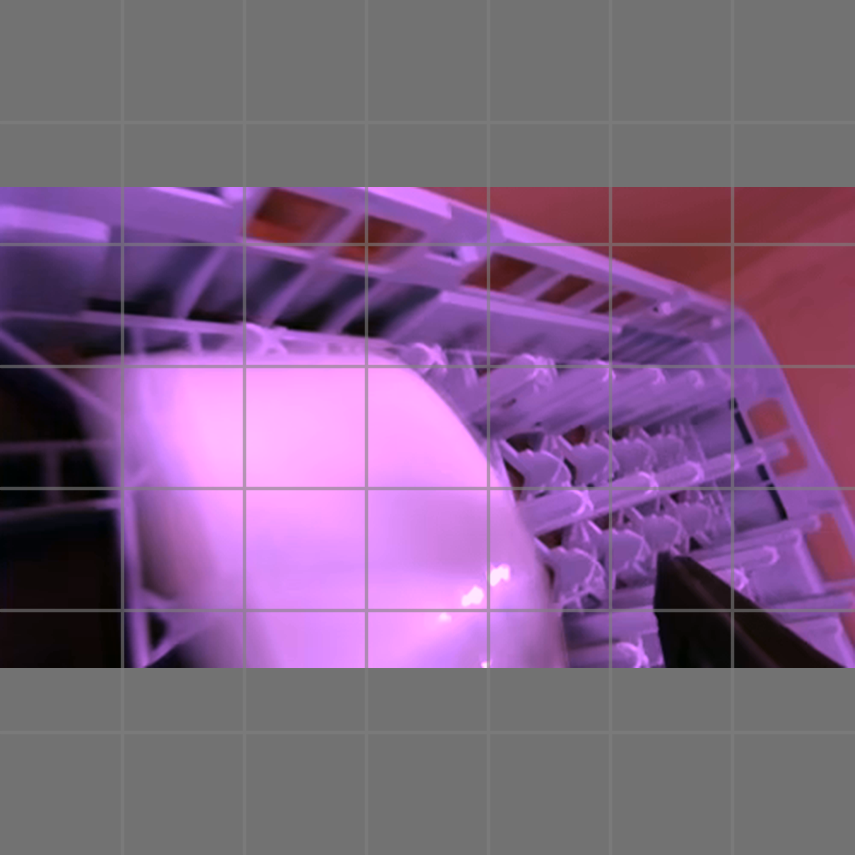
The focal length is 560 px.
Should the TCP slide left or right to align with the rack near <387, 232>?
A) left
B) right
A) left

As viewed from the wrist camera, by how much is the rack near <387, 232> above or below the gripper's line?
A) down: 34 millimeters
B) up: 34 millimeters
B) up: 34 millimeters

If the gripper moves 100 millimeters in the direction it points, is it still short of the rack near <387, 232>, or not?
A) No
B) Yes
B) Yes

